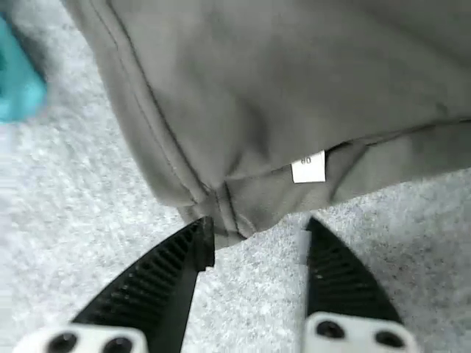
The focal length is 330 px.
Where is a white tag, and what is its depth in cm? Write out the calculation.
Location: (307, 168)
Endpoints: (292, 168), (325, 166)
Size in pixels = sqrt((325 - 292)^2 + (168 - 166)^2) = 33 px
Real size: about 1.7 cm
Depth = focal length * real size / size in pixels = 330 * 1.7 / 33 = 17.0 cm
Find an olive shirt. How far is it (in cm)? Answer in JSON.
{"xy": [257, 88], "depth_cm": 16.1}
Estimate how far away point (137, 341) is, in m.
0.07
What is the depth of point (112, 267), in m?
0.20
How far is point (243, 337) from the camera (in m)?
0.20
